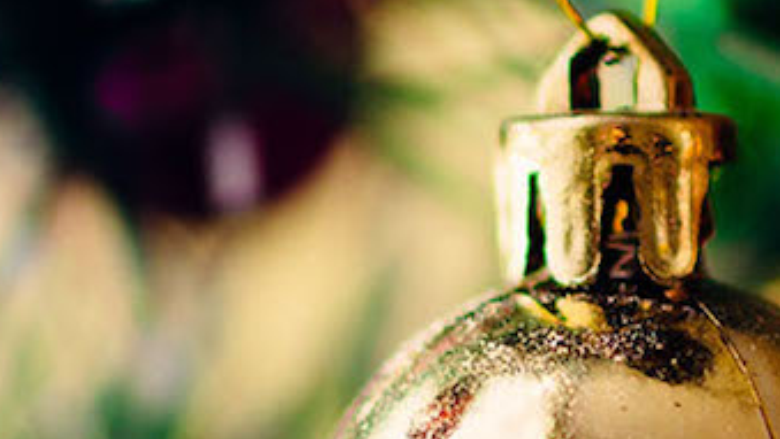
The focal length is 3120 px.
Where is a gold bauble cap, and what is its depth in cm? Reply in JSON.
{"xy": [610, 166], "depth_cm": 20.5}
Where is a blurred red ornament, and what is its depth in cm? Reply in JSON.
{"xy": [233, 95], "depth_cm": 29.5}
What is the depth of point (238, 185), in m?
0.295
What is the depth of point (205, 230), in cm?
29.8
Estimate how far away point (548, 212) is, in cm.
20.8
